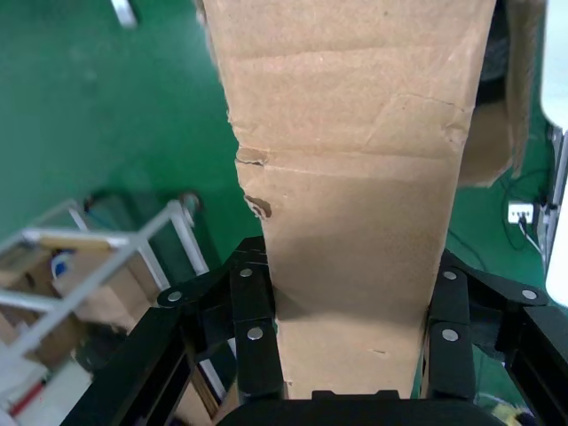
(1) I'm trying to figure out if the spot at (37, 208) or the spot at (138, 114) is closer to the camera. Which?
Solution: The spot at (138, 114)
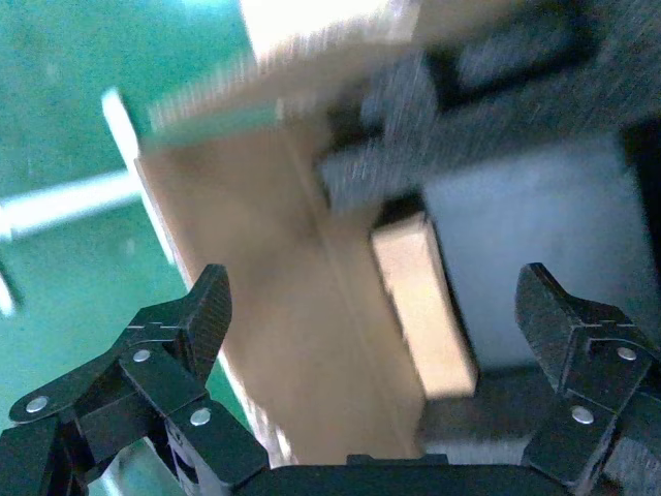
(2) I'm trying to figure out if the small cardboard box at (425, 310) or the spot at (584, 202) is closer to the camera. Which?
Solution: The spot at (584, 202)
